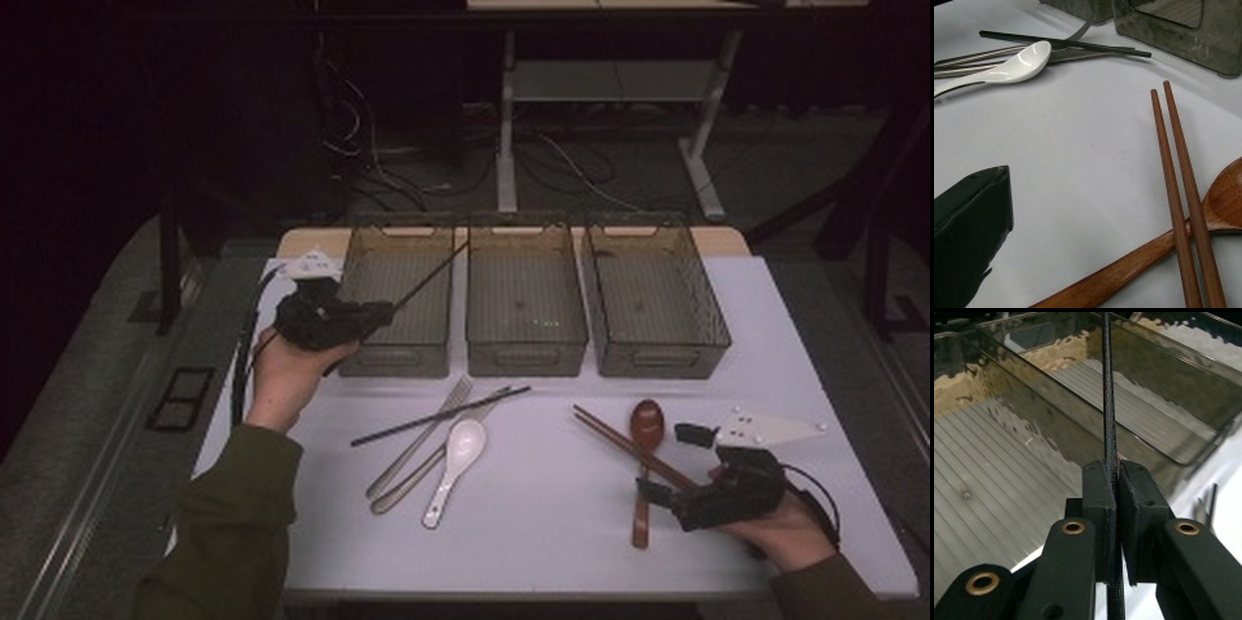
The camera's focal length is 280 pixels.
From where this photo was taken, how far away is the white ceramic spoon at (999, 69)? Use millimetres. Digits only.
270

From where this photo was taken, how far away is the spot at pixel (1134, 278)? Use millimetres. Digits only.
125

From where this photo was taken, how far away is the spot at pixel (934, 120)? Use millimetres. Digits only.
260

